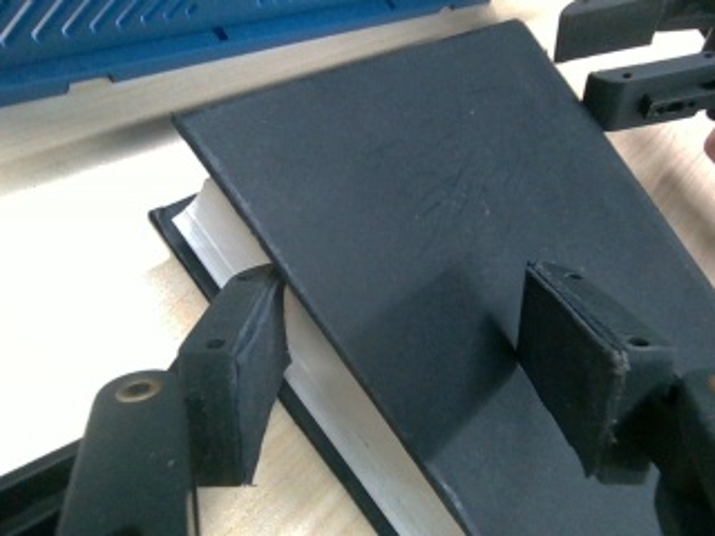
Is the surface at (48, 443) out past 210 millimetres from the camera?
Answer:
no
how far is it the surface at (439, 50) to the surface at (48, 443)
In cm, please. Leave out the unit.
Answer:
12.9
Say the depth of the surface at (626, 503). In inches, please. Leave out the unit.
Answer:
3.8
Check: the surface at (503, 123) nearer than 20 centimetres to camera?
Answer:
yes
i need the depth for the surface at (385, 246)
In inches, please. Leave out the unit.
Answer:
3.6
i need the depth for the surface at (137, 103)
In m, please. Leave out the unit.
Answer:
0.130
